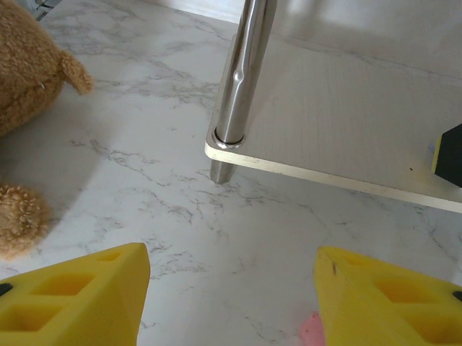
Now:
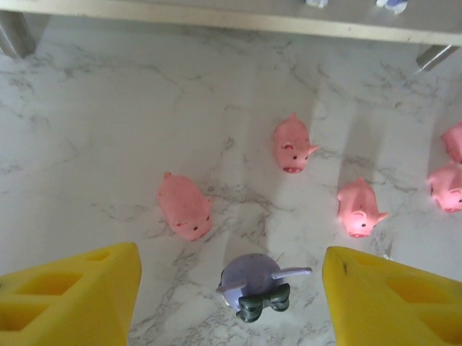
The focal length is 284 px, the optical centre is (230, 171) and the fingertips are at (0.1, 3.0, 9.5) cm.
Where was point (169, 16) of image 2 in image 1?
[341, 183]
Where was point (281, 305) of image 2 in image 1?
out of view
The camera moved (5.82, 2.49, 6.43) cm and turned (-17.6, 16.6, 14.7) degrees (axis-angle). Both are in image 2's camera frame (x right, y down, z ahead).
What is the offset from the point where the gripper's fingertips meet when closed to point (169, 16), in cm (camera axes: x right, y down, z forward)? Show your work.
Same point in image 1: (341, 183)
Lens distortion: small
With the camera's turn undone = (341, 183) rotated by (17.6, -16.6, -14.7) degrees = (245, 78)
Parallax in x = 245 − 169 = 76 px
Pixels from centre = 245 − 230 = 15 px
Depth = (focal length × move right − pixels from centre × move ahead) ÷ parallax = (284 × 5.82 − 15 × 6.43) ÷ 76 = (1652.88 − 96.45) ÷ 76 = 1556.43 ÷ 76 = 20.5 cm
Right of the camera ≈ -4.4 cm
Down from the camera ≈ -11.4 cm
From the fingertips = (right, down, depth) − fingertips = (-4.4, -11.4, 20.5) − (0.1, 3.0, 9.5) = (-4.5, -14.4, 11.0) cm
Between the fingers? no
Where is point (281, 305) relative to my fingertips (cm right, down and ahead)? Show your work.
Same point in image 1: out of view, so can't triangulate
Depth ≈ 15.4 cm
Right of the camera = (x − centre x) × depth ÷ focal length = (281 − 230) × 15.4 ÷ 284 = 2.8 cm
Down from the camera = (y − centre y) × depth ÷ focal length = (305 − 171) × 15.4 ÷ 284 = 7.3 cm
From the fingertips = (right, down, depth) − fingertips = (2.8, 7.3, 15.4) − (0.1, 3.0, 9.5) = (2.7, 4.3, 5.9) cm
Between the fingers? no
